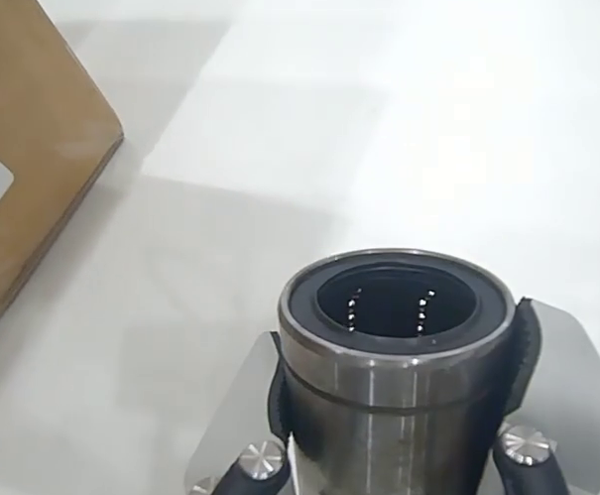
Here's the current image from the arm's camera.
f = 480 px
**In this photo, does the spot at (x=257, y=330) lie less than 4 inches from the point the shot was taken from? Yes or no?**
no

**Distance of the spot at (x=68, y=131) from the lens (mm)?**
256 millimeters

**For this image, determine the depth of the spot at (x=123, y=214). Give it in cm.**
25.1 centimeters

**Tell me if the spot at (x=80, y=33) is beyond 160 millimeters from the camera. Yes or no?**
yes

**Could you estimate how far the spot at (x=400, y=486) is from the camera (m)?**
0.089 meters

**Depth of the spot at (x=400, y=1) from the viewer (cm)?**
30.0 centimeters

